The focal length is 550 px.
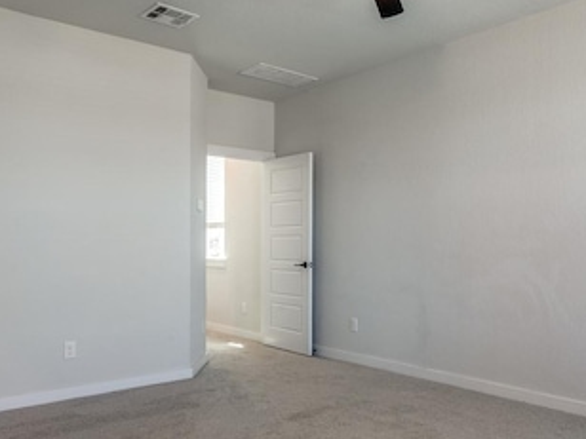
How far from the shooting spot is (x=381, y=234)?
196 inches

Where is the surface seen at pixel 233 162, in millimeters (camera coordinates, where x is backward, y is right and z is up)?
(-6998, -706, 717)

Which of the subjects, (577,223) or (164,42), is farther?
(164,42)

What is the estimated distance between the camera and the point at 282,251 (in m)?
5.98

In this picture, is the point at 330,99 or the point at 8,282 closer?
the point at 8,282

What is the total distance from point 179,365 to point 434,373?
84.1 inches

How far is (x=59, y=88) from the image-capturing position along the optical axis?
4.29 meters

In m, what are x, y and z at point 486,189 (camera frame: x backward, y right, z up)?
(-4.07, 1.51, 0.24)

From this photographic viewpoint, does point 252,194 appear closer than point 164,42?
No

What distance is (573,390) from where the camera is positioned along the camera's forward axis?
137 inches

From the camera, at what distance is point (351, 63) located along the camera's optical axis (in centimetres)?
493

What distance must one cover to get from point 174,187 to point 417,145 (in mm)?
2107

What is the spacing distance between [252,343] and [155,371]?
179cm

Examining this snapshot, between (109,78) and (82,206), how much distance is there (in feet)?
3.35

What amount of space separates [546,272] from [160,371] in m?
3.15

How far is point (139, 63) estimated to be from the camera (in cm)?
463

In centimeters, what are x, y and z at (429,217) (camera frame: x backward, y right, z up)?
(-453, 117, 2)

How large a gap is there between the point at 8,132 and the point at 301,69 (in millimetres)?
2415

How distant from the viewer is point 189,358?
4.77 meters

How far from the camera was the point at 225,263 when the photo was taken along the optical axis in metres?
7.10

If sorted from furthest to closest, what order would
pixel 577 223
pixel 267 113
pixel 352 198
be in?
pixel 267 113, pixel 352 198, pixel 577 223

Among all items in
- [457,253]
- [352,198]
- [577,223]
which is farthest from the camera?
[352,198]

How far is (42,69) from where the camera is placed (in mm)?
4230
